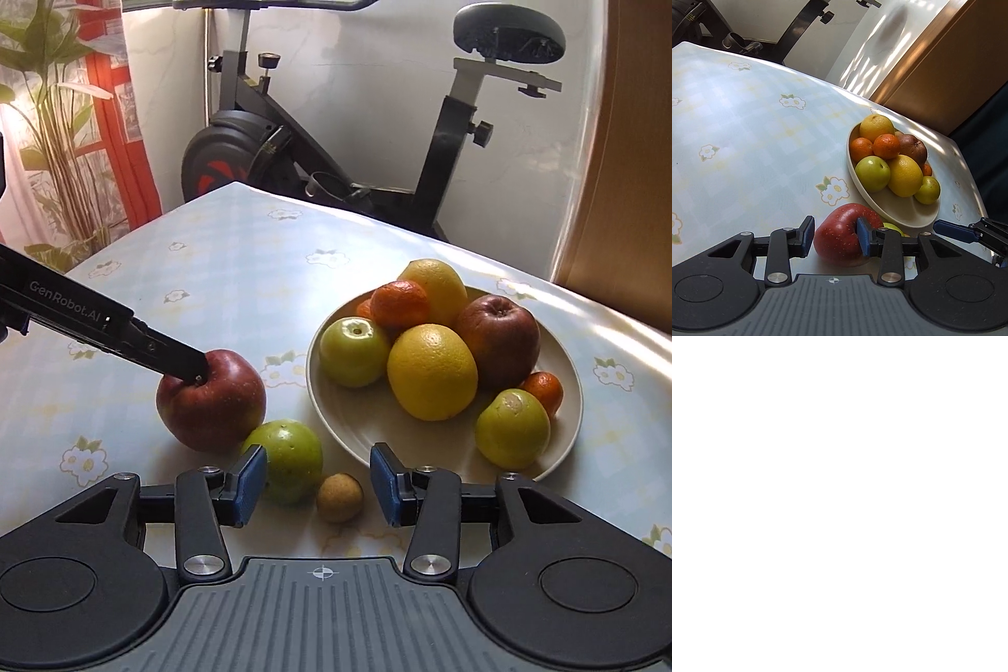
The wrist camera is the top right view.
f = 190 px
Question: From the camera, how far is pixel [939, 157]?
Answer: 18.1 inches.

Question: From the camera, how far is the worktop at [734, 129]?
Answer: 8.6 inches.

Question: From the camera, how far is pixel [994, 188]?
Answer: 19.9 inches.

